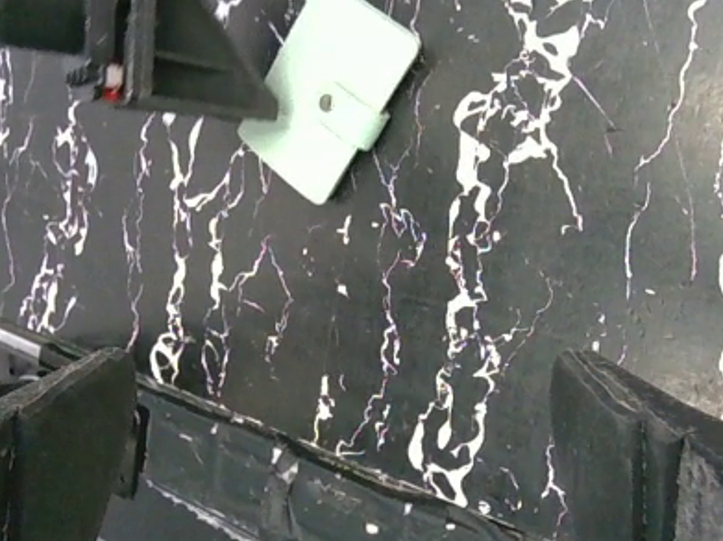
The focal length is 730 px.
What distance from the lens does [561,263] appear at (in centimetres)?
35.1

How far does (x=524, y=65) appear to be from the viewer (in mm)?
357

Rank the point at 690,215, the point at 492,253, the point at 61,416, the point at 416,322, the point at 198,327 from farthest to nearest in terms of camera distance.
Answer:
the point at 198,327, the point at 416,322, the point at 492,253, the point at 690,215, the point at 61,416

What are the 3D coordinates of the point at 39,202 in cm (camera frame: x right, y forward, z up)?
(-24.8, 56.6, 5.3)

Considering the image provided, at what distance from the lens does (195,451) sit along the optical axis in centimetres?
49.3

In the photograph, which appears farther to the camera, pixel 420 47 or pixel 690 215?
pixel 420 47

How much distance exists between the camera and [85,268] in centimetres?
54.0

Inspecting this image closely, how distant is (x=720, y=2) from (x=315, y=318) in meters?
0.262

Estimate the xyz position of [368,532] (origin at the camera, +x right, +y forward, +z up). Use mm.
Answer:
(4, 420, -152)

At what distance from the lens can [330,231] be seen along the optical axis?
423 mm

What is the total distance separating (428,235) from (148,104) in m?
0.155

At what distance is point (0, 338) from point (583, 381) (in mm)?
587

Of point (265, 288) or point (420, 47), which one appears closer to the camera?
point (420, 47)

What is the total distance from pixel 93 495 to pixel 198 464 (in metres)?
0.385

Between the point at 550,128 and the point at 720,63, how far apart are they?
79 mm

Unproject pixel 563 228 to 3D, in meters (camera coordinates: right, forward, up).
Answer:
(0.098, 0.350, 0.021)

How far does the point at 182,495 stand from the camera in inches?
19.67

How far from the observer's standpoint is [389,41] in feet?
1.251

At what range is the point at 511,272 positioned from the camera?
1.197 feet

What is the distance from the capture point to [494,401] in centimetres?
37.3

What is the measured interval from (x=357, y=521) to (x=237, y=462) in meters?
0.095

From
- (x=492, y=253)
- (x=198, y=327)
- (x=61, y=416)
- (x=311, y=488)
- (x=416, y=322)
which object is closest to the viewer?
(x=61, y=416)

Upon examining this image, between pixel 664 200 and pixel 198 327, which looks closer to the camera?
pixel 664 200
